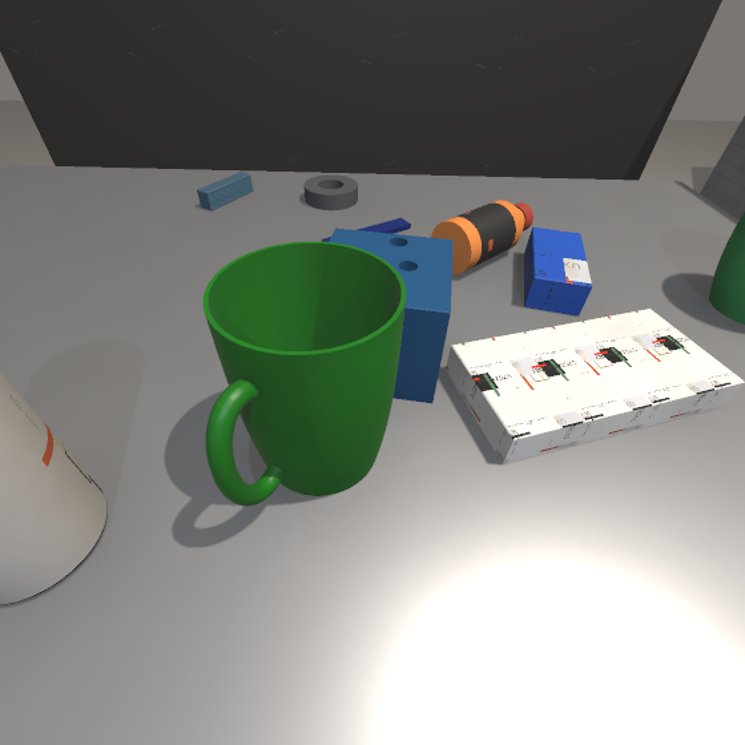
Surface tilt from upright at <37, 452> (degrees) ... 0 deg
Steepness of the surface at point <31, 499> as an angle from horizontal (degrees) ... 90 deg
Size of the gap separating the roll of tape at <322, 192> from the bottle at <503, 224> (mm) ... 153 mm
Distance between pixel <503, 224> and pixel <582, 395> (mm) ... 209 mm
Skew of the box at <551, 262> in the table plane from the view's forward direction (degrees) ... 13 deg
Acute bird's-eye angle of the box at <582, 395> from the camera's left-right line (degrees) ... 17 deg
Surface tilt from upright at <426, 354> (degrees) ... 0 deg
